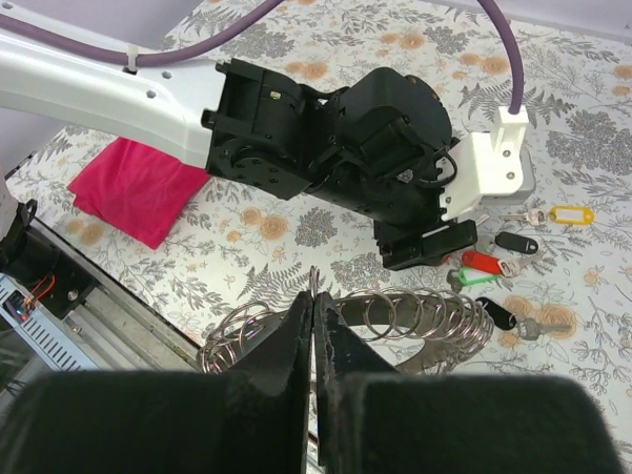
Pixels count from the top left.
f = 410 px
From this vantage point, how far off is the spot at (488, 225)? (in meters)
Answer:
Roughly 0.509 m.
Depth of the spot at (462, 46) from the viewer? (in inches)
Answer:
Roughly 26.6 in.
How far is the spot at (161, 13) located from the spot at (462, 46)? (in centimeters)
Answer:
Roughly 64.9 cm.
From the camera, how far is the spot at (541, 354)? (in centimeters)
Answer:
Roughly 42.5 cm.
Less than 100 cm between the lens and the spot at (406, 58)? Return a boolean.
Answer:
True
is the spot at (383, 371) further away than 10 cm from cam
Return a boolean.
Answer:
False
